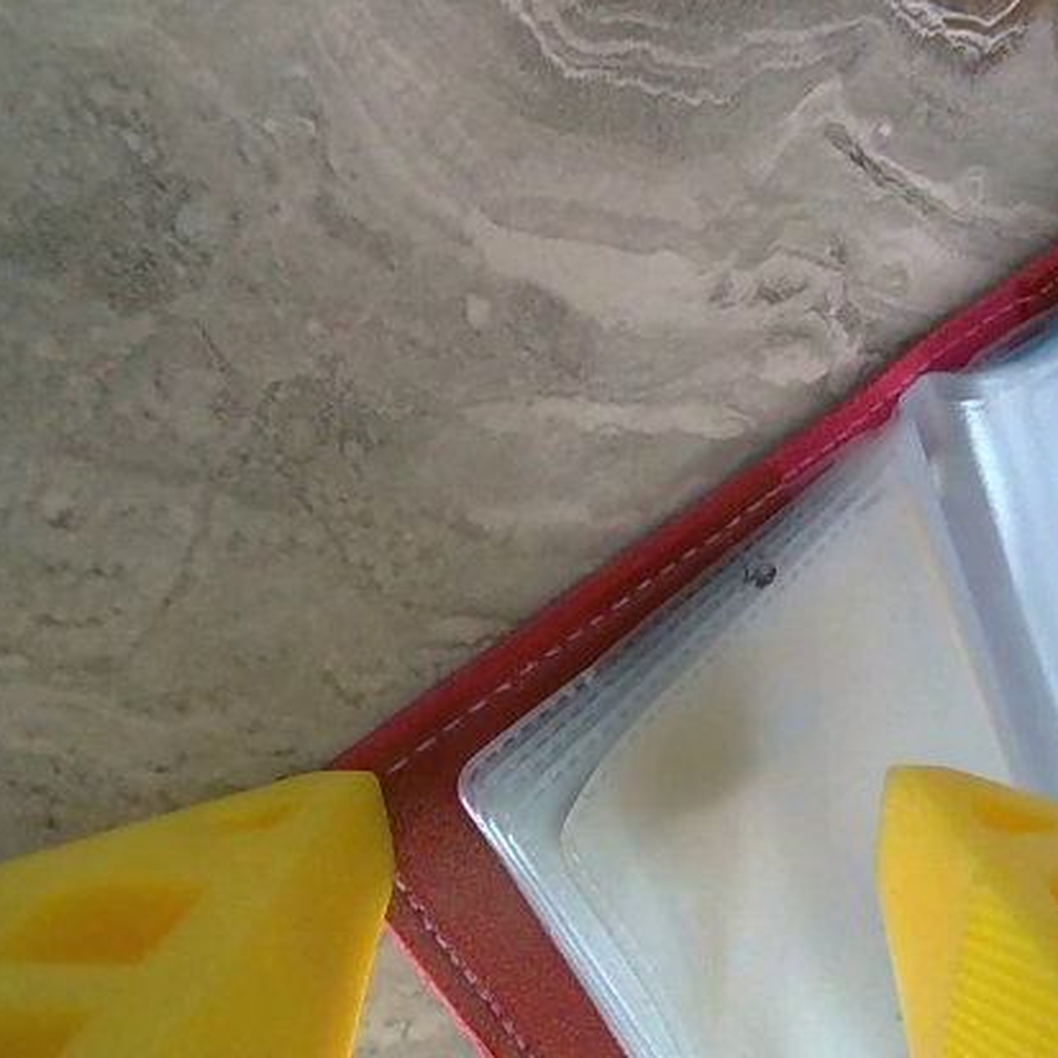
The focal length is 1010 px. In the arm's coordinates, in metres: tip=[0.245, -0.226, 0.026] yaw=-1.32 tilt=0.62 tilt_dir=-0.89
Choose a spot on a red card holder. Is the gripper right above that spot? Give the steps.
Red card holder: at (459, 915)
Going straight down, the gripper lands at: (575, 778)
Offset right in the image ~ -0.012 m
Offset up in the image ~ -0.014 m
Image right, in the arm's axes = (cos(yaw), sin(yaw)) = (cos(-1.32), sin(-1.32)) = (0.248, -0.969)
Image up, in the arm's axes = (-sin(yaw), cos(yaw)) = (0.969, 0.248)
Move = offset right * image right + offset up * image up = -0.012 * (0.248, -0.969) + (-0.014) * (0.969, 0.248) = (-0.017, 0.008) m
Target = tip + move = (0.245, -0.226) + (-0.017, 0.008) = (0.228, -0.218) m
Distance to move = sqrt((-0.017)**2 + 0.008**2) = 0.019 m
Lined up (within 0.02 m)? 0.019 < 0.02, so yes
